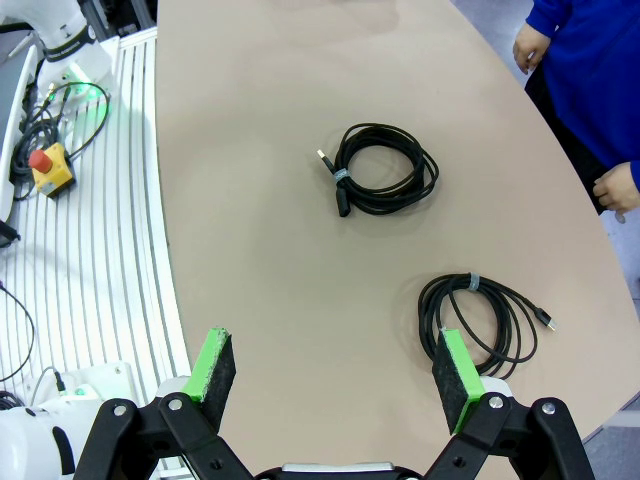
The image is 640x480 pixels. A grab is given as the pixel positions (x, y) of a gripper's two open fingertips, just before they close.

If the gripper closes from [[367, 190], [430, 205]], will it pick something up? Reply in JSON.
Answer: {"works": false, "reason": "finger_hits_object"}

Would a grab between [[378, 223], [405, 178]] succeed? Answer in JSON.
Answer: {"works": false, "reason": "finger_hits_object"}

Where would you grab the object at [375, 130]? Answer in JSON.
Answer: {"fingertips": [[399, 173], [441, 187]]}

